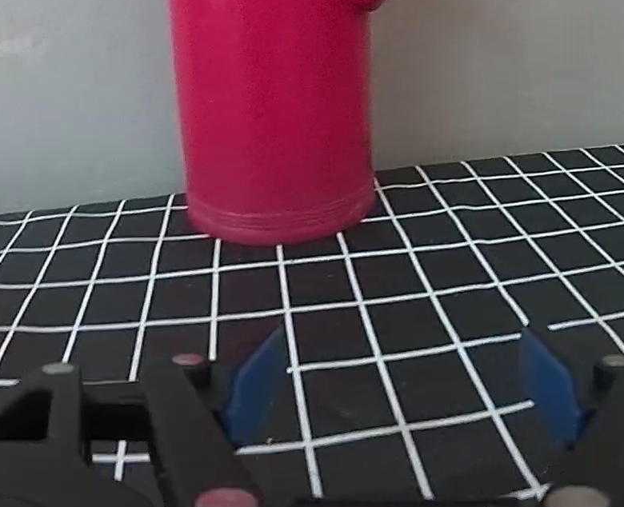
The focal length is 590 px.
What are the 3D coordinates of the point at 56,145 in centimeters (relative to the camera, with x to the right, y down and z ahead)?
(-21.0, -8.1, 44.9)

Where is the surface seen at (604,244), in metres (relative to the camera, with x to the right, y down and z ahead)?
(0.183, -0.003, 0.346)

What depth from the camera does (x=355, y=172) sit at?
38.0cm

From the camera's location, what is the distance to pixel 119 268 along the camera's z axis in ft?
1.17

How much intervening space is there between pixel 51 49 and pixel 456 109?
0.34 meters

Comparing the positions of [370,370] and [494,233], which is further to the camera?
[494,233]

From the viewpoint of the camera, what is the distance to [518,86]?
0.47 meters

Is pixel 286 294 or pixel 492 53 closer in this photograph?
pixel 286 294

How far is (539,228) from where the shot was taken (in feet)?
1.21

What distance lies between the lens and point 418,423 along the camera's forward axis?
9.27 inches

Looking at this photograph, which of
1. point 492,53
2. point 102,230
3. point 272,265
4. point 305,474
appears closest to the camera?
point 305,474

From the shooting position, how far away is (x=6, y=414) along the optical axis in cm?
8.2

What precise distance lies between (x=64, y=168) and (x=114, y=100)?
71mm

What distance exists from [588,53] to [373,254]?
0.29m

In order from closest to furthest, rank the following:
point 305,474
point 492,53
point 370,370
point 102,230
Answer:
point 305,474 < point 370,370 < point 102,230 < point 492,53

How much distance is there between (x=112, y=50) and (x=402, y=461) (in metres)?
0.36

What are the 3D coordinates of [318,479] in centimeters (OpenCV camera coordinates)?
(0.0, 8.5, 21.4)

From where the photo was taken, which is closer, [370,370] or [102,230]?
[370,370]

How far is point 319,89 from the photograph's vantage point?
0.34 meters

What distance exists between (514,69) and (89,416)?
468 mm

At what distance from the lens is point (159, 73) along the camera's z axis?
1.428ft

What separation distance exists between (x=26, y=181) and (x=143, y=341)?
9.68 inches

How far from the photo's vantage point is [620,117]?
0.50 metres
